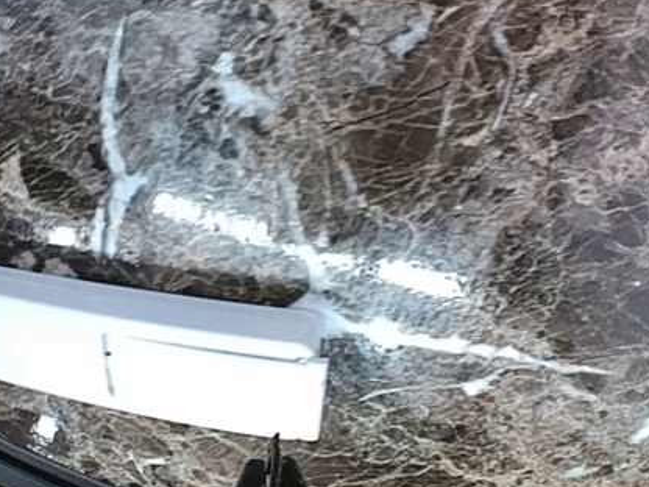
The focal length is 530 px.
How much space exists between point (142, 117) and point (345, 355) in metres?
0.092

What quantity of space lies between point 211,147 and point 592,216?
0.109m

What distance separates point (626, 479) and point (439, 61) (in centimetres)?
17.8

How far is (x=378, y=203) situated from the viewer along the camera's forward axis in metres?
0.144

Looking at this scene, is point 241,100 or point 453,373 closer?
point 241,100

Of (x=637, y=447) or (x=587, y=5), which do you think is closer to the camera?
(x=587, y=5)

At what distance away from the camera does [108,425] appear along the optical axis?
18.4 centimetres

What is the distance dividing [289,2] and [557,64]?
0.235 feet

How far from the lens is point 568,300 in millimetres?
151

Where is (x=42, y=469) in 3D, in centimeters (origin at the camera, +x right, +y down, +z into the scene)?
(-12.2, 10.3, 20.1)

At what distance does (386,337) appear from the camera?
0.160 m

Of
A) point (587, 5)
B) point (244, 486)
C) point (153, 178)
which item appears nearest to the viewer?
point (244, 486)

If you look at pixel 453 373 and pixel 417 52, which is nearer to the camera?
pixel 417 52

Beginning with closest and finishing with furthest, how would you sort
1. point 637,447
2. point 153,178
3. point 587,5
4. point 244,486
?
point 244,486 < point 587,5 < point 153,178 < point 637,447

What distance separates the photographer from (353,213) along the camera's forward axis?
0.145m

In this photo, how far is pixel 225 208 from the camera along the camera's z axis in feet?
0.481

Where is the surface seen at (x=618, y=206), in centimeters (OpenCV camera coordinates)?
(8.5, -0.9, 13.9)

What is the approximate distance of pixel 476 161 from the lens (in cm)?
13.7

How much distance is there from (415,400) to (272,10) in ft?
0.411

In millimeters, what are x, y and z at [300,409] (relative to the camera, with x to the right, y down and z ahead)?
(-6, 46, 144)

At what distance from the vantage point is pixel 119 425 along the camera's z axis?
183mm

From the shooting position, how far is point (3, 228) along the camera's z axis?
6.09 inches

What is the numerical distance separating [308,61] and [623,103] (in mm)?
87
